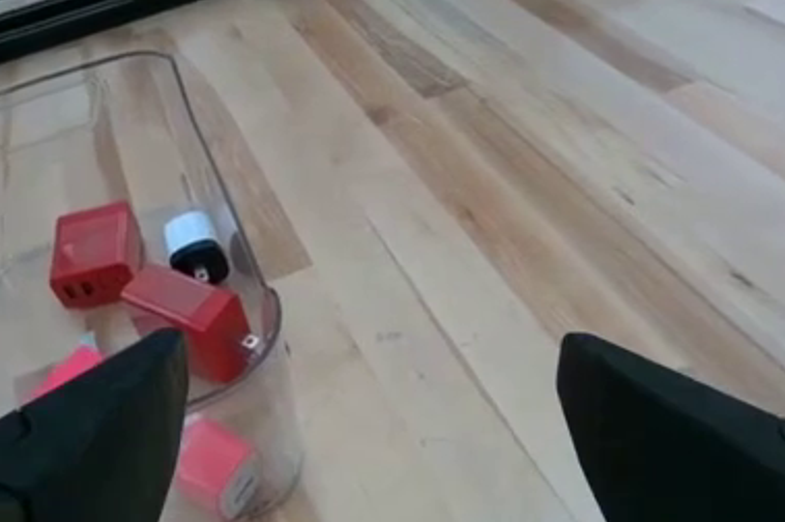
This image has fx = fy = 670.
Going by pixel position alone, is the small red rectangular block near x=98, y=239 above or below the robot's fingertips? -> Above.
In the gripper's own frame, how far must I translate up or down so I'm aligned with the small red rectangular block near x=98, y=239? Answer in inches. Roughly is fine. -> Down: 3 inches.
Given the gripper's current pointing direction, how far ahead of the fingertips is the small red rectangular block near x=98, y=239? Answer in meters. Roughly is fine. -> 0.27 meters.
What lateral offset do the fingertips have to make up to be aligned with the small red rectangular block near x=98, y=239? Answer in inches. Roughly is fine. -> Left: 5 inches.
